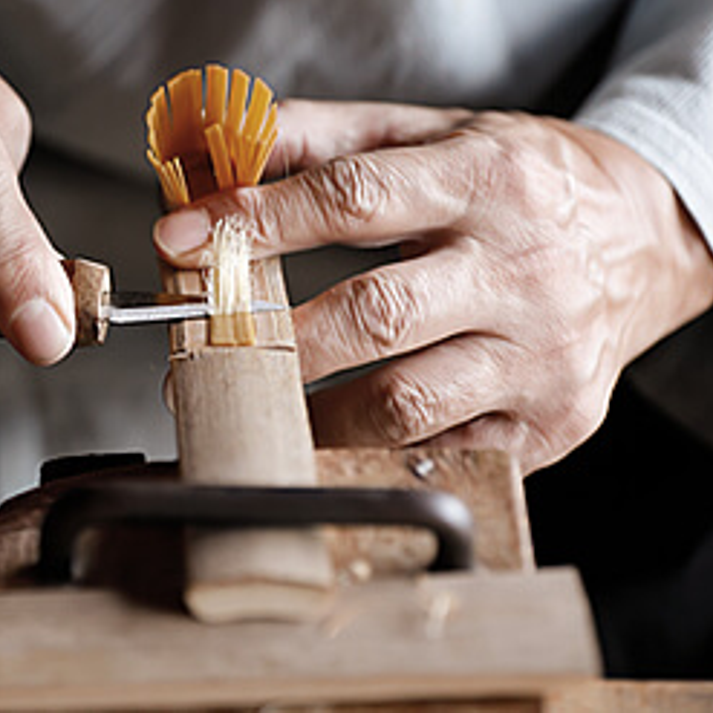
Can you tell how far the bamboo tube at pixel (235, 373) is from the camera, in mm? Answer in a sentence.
The bamboo tube at pixel (235, 373) is at a depth of 467 millimeters.

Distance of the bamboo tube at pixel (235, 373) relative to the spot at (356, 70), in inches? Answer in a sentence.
The direct distance between the spot at (356, 70) and the bamboo tube at pixel (235, 373) works out to 7.8 inches.

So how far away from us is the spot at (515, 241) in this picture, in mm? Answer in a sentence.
The distance from the camera to the spot at (515, 241) is 553 millimeters.

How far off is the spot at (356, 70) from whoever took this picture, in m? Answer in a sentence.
The spot at (356, 70) is at a depth of 0.640 meters.

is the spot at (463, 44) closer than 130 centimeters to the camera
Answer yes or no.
yes

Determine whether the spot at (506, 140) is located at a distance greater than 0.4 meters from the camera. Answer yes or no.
yes

